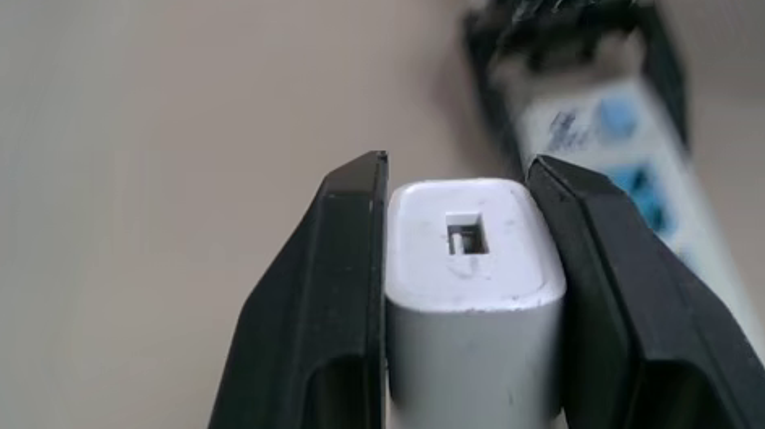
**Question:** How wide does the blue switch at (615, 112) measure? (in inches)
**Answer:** 0.6 inches

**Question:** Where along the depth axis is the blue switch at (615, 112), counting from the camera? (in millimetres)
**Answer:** 260 millimetres

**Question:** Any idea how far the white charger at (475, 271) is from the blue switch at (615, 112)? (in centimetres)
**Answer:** 20.3 centimetres

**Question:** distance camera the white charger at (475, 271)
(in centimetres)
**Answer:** 7.5 centimetres

